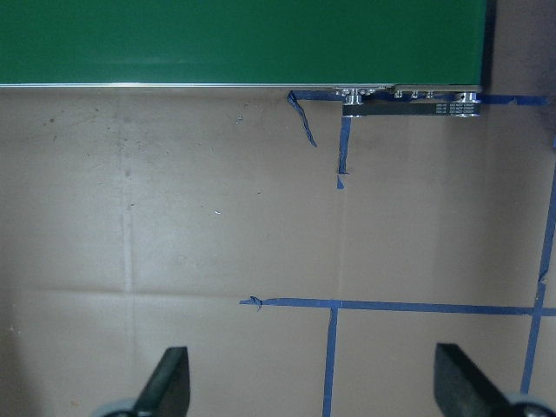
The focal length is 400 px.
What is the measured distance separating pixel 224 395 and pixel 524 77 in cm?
50.8

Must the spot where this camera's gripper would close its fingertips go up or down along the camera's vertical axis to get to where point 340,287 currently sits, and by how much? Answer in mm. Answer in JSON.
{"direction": "down", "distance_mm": 36}

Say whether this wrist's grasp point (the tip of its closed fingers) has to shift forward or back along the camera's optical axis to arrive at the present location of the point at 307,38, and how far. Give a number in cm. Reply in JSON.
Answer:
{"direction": "forward", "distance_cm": 20.6}

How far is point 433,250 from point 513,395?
21.6cm

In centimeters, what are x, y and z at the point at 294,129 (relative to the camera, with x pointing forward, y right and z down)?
(45.0, 1.6, -8.8)

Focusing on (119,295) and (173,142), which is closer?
(173,142)

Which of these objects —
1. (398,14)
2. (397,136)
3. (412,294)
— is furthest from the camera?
(412,294)

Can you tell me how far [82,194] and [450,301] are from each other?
17.73 inches

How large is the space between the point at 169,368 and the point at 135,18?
344 mm

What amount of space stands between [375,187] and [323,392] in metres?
0.263

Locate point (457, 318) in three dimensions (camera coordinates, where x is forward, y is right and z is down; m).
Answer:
(0.481, 0.212, 0.131)

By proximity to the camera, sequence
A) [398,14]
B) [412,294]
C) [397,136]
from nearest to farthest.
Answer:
[398,14]
[397,136]
[412,294]

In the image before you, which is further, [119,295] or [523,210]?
[119,295]

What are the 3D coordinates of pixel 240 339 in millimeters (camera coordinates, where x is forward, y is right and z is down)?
(495, -49, 160)

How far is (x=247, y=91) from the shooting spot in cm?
44.4

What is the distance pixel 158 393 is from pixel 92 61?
0.353 metres

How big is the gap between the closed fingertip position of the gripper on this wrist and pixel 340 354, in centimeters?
36.1

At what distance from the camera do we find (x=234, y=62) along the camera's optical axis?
0.371 metres

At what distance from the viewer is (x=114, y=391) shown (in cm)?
51.4

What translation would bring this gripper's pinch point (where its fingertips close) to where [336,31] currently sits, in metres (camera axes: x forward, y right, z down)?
(0.204, 0.039, -0.217)

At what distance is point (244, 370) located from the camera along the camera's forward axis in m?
0.502

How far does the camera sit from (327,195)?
461mm

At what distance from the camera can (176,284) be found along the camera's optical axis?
1.595ft

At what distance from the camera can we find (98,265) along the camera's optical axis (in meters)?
0.485

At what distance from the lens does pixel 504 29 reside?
423mm

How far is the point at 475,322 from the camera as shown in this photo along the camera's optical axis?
0.481 metres

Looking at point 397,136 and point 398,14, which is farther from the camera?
point 397,136
